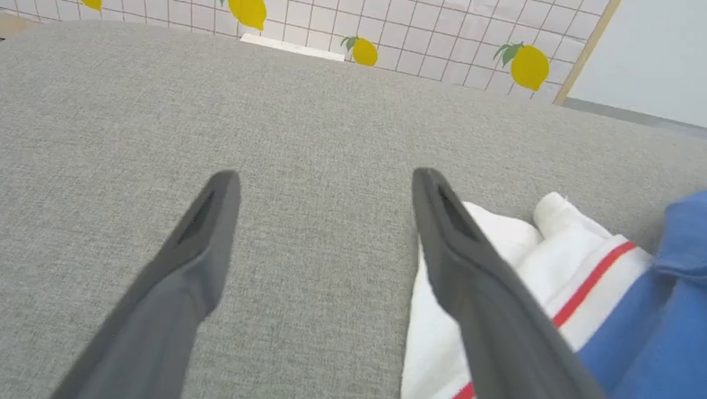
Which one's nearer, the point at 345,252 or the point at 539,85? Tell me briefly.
The point at 345,252 is the nearer one.

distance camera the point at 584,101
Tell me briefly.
I'd say 43.6 inches.

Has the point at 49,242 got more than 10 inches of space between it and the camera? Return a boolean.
false

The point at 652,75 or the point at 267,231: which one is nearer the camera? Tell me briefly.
The point at 267,231 sits closer.

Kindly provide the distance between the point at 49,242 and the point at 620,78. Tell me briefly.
About 47.8 inches.

